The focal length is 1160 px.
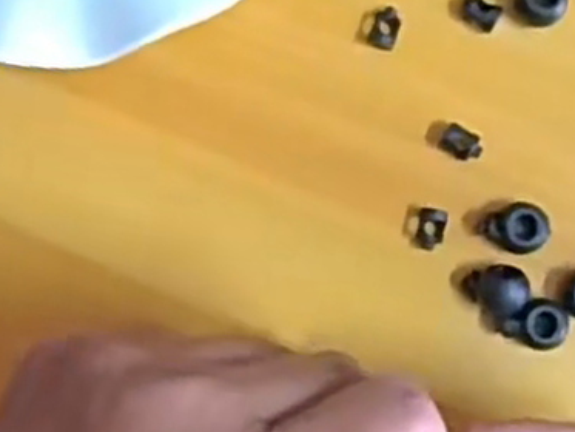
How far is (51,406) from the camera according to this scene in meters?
0.239

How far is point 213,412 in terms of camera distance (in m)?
0.229

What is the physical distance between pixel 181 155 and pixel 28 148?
4.9 cm

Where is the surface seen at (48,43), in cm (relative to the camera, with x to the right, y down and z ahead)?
(-7.1, -5.1, 34.8)

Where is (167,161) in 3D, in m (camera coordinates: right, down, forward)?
(-0.037, -0.017, 0.361)

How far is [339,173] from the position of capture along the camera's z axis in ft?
1.178

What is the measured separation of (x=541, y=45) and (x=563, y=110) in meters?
0.021

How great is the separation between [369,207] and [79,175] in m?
0.091

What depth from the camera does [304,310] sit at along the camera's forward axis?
35.4 cm

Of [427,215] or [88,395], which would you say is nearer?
[88,395]

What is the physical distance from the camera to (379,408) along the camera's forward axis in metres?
0.238

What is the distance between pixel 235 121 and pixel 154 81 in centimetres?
2.8

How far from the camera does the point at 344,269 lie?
35.5 centimetres

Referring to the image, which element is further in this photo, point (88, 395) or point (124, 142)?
point (124, 142)

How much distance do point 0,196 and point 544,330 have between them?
173 mm

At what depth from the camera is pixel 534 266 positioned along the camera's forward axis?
349 millimetres

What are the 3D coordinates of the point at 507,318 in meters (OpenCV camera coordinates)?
(0.066, 0.030, 0.343)

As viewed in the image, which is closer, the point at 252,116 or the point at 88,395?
the point at 88,395

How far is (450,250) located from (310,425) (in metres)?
0.134

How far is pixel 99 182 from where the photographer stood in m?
0.364

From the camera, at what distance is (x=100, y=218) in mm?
363
